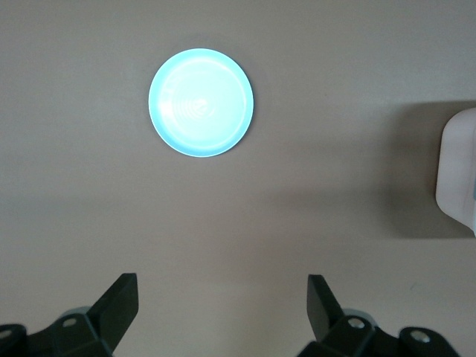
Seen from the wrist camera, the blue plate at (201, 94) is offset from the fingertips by 60 millimetres left.
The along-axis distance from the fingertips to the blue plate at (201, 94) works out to 365 millimetres.
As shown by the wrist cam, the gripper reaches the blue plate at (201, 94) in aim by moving up.
